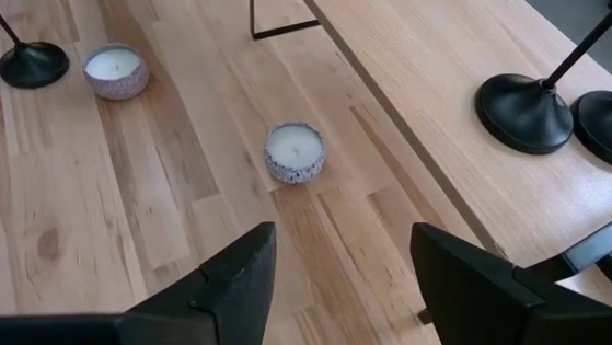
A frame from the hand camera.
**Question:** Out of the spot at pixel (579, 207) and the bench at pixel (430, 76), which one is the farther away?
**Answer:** bench at pixel (430, 76)

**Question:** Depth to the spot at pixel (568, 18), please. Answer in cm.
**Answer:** 206.2

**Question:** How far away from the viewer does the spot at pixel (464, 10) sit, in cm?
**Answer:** 31.0

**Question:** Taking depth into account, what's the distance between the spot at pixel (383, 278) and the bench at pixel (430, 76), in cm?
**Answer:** 18.7

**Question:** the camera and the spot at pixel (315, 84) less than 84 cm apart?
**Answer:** yep

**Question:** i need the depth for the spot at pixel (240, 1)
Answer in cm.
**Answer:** 52.0

